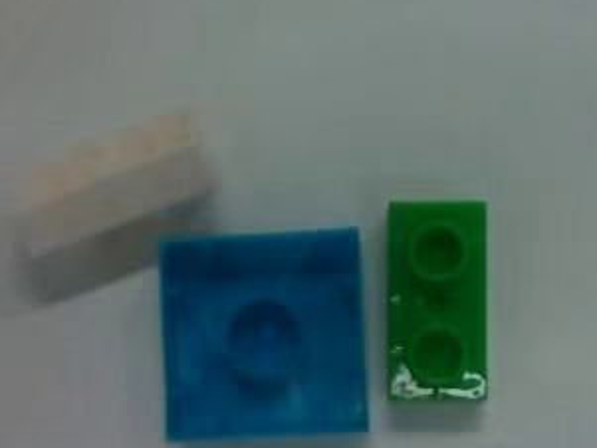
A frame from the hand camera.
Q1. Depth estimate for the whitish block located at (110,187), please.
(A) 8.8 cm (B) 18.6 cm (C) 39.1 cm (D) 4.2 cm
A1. B

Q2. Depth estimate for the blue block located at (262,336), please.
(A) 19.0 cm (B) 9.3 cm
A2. A

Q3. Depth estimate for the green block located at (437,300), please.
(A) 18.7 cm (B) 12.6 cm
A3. A

